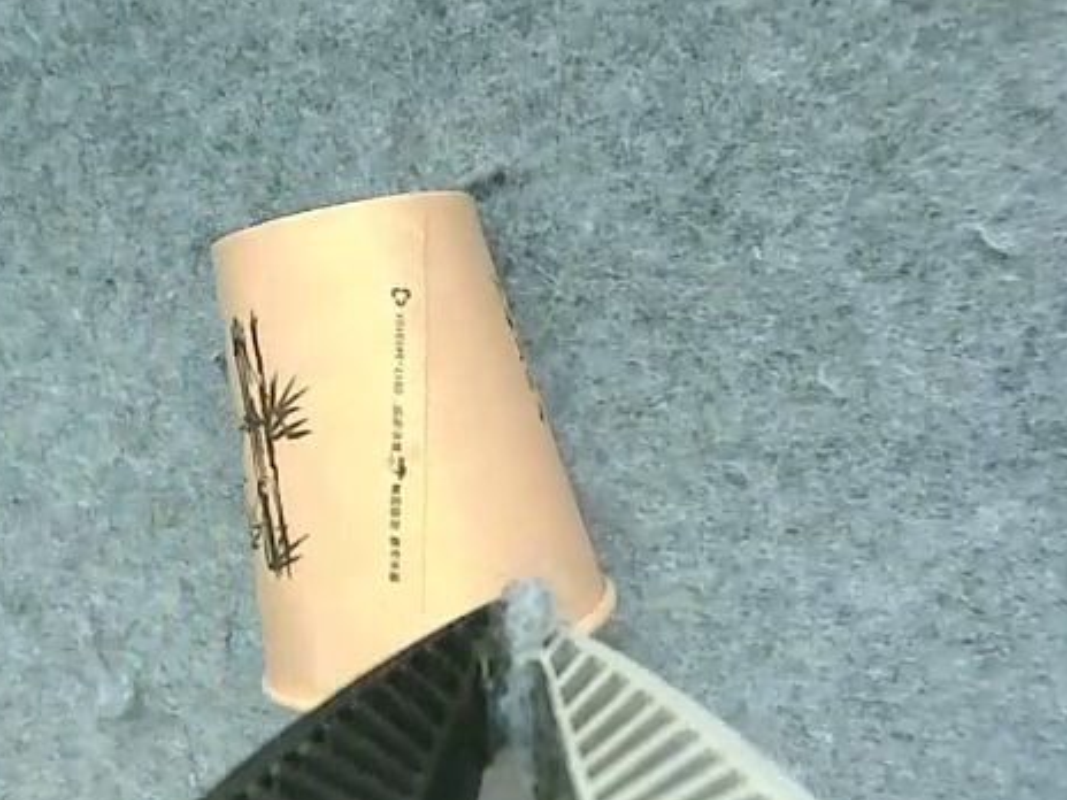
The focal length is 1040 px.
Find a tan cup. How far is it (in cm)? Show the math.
Position in the image: (405, 477)
Edges: (248, 477), (535, 395)
Apparent size = √((535 - 248)² + (477 - 395)²) = 298 px
True size ≈ 5.7 cm
Depth = focal length · true size / apparent size = 1040 · 5.7 / 298 = 19.9 cm
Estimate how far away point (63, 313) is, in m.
0.279
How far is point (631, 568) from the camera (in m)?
0.242
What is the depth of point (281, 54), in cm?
23.1
